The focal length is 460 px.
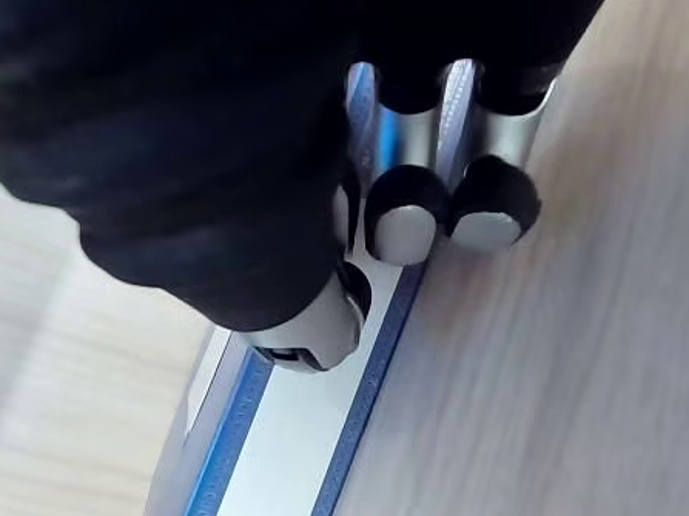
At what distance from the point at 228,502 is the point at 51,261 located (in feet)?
0.834

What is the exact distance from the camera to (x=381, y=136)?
0.385ft

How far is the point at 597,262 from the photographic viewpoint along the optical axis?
0.104 meters

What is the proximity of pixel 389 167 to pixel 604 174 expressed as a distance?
0.163 feet

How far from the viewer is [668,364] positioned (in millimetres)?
82

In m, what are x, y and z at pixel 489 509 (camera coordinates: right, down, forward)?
(0.033, 0.058, 0.102)

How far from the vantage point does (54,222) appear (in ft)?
1.024

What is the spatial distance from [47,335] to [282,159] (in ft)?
1.049

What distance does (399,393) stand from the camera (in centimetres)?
14.7

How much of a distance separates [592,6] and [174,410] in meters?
0.331

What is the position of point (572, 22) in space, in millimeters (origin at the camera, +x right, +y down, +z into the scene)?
(38, -39, 83)

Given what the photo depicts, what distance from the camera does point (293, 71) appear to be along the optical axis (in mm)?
54

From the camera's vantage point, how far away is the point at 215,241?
0.206ft

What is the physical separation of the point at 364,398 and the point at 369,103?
92 mm

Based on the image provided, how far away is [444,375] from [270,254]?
0.274ft

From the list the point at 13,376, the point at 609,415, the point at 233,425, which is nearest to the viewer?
the point at 609,415

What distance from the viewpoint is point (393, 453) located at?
138mm

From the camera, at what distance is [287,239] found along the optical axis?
69 mm

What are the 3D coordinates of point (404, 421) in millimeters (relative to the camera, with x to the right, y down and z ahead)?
(18, 51, 140)

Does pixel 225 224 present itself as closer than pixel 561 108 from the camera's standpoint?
Yes

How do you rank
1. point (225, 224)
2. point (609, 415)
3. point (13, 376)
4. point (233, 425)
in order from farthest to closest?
point (13, 376)
point (233, 425)
point (609, 415)
point (225, 224)

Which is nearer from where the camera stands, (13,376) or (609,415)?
(609,415)

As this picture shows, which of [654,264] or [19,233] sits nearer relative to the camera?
[654,264]
